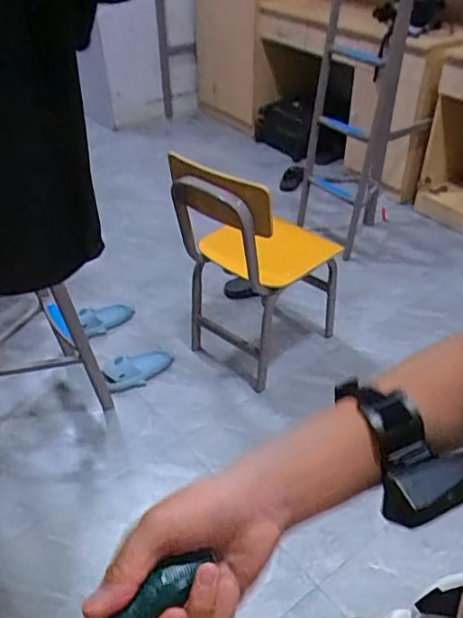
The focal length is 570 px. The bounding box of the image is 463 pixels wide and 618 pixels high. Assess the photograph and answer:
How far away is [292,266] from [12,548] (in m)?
1.04

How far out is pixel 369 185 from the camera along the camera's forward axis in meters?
2.33

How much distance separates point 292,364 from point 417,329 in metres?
0.49

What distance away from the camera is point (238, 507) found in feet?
1.11

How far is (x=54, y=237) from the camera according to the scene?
79.6cm

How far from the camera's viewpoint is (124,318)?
2.10 meters

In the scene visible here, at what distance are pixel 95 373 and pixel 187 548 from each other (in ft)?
4.95

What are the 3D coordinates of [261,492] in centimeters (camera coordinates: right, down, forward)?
(1.9, 11.5, 34.9)

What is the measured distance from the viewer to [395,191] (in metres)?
2.53

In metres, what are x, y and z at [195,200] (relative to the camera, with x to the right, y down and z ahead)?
(-0.094, -0.286, 1.532)

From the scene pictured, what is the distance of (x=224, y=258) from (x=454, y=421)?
136.5 centimetres

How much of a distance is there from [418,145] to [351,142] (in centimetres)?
35.6

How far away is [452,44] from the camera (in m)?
2.34

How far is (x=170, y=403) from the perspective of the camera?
1.79 m

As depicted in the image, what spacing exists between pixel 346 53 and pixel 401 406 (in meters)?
2.25

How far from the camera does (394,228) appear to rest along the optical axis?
2.47m

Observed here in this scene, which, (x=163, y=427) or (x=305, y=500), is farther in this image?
(x=163, y=427)

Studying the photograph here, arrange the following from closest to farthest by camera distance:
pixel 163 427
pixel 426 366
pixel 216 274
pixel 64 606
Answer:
1. pixel 426 366
2. pixel 64 606
3. pixel 163 427
4. pixel 216 274

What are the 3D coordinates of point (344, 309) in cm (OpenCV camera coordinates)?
(41.8, 0.1, 208.0)

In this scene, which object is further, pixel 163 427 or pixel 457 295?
pixel 457 295

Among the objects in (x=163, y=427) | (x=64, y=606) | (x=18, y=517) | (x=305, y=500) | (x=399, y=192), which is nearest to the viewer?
(x=305, y=500)

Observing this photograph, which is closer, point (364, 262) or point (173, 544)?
point (173, 544)

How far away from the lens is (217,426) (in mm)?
1703
